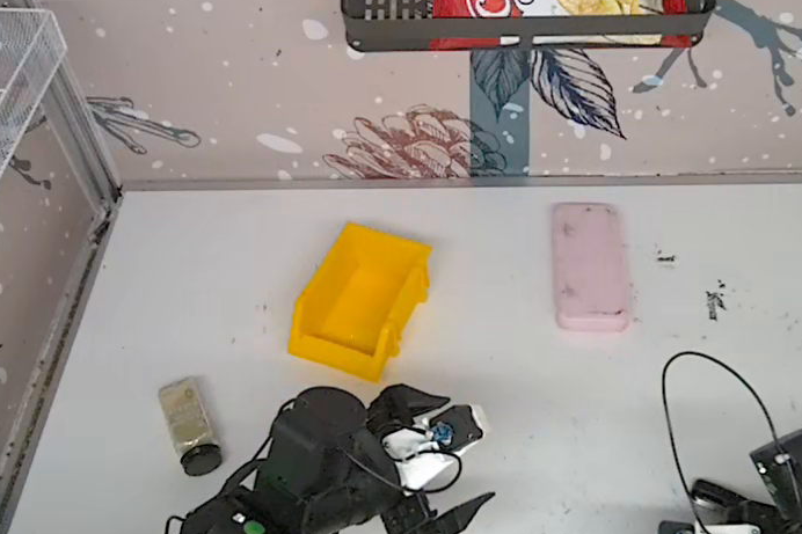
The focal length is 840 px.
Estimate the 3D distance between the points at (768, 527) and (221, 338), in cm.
67.6
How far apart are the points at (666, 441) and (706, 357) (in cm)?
9.5
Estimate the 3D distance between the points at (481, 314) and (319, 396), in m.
0.447
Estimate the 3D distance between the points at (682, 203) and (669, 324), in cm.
22.7
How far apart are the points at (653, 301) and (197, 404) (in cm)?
57.9
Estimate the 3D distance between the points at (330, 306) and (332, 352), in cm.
9.5
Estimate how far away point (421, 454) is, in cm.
68.1
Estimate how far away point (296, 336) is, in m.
1.015
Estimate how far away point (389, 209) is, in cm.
123.2
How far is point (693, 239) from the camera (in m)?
1.174
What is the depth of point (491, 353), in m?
1.045
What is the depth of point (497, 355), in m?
1.044
